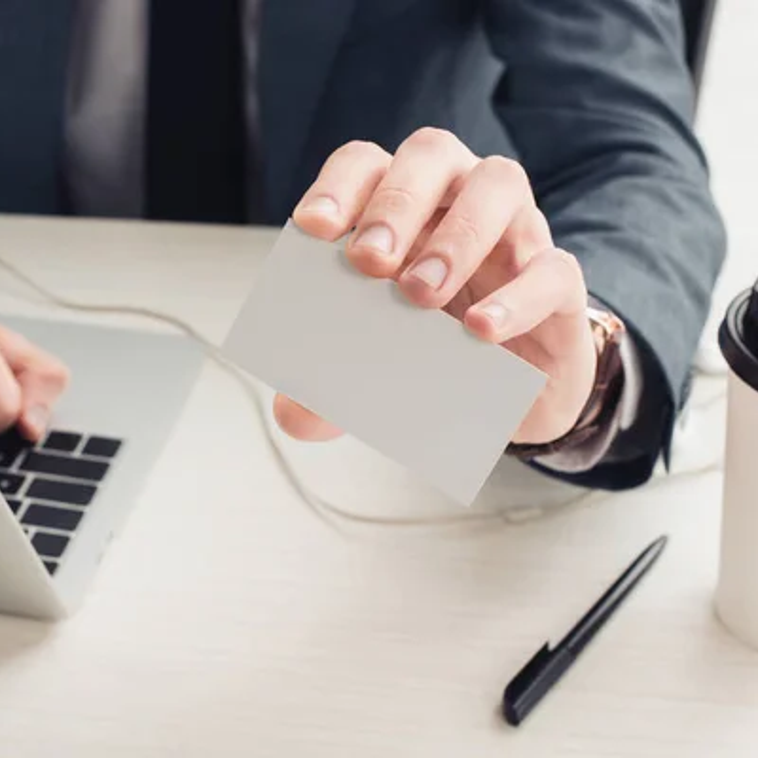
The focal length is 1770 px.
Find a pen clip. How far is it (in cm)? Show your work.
Pixel: (523, 686)
Edge pixels: (506, 721), (546, 643)
Apparent span = √((546 − 506)² + (721 − 643)²) = 88 px
True span ≈ 3.4 cm
Distance = focal length × true span ÷ apparent span = 1770 × 3.4 ÷ 88 = 68.4 cm
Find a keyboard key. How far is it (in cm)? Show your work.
Pixel: (65, 467)
Edge pixels: (23, 461), (105, 470)
Apparent span = √((105 − 23)² + (470 − 461)²) = 82 px
True span ≈ 3.8 cm
Distance = focal length × true span ÷ apparent span = 1770 × 3.8 ÷ 82 = 82.0 cm
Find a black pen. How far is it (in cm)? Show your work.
Pixel: (573, 643)
Edge pixels: (505, 719), (666, 537)
Apparent span = √((666 − 505)² + (719 − 537)²) = 243 px
True span ≈ 9.7 cm
Distance = focal length × true span ÷ apparent span = 1770 × 9.7 ÷ 243 = 70.7 cm
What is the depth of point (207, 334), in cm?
93.8
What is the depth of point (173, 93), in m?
1.146
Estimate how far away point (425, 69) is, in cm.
108.0
